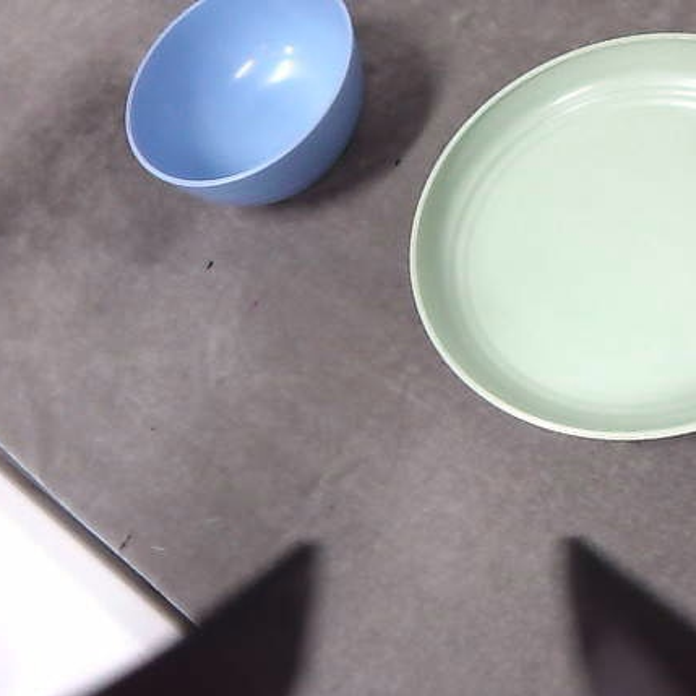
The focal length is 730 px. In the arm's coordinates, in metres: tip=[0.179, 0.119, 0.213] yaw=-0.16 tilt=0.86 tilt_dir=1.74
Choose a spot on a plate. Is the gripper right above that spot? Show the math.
Plate: pixel (649, 232)
Where the gripper would land: (604, 654)
Gap right in the picture ≈ 0.038 m
Gap up in the picture ≈ 0.184 m
Picture right, in the arm's axes = (cos(yaw), sin(yaw)) = (cos(-0.16), sin(-0.16)) = (0.987, -0.159)
Picture up, in the arm's axes = (-sin(yaw), cos(yaw)) = (0.159, 0.987)
Move = gap right * picture right + gap up * picture up = 0.038 * (0.987, -0.159) + 0.184 * (0.159, 0.987) = (0.067, 0.176) m
New position = tip + move = (0.179, 0.119) + (0.067, 0.176) = (0.246, 0.295) m
Length of the move = sqrt(0.067^2 + 0.176^2) = 0.188 m
Lined up (within 0.02 m)? 0.188 >= 0.02, so no
